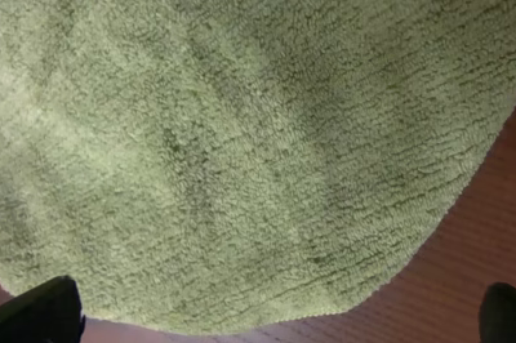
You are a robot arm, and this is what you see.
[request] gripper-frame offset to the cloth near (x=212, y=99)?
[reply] 2.5 centimeters left, 2.6 centimeters up, 8.1 centimeters forward
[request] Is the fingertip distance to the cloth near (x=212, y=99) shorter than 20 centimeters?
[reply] yes
